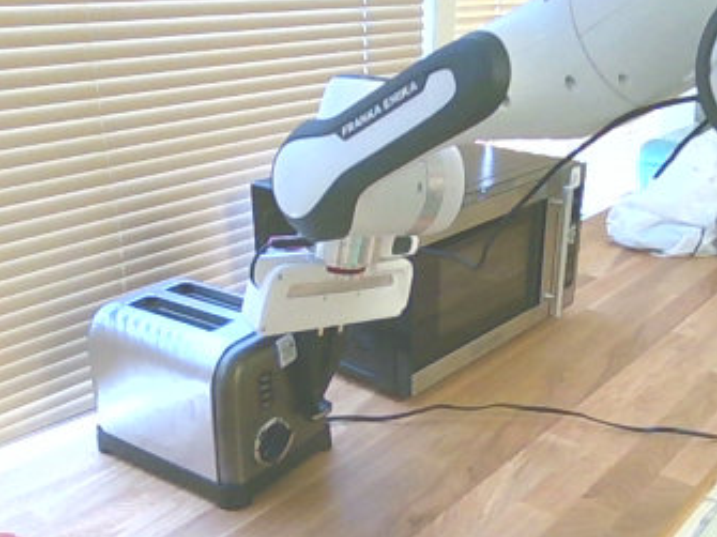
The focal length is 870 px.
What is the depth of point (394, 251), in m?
0.899
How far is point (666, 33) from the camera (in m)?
0.522
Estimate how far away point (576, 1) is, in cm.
55.3
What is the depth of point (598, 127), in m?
0.609
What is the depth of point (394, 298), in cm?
95.5
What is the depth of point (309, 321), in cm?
88.6
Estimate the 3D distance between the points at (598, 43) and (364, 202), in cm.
23.0
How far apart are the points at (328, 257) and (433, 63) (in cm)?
28.1
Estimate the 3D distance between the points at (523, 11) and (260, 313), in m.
0.383
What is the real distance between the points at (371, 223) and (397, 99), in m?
0.129
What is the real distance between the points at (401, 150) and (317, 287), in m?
0.265
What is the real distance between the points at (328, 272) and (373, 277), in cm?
6.8
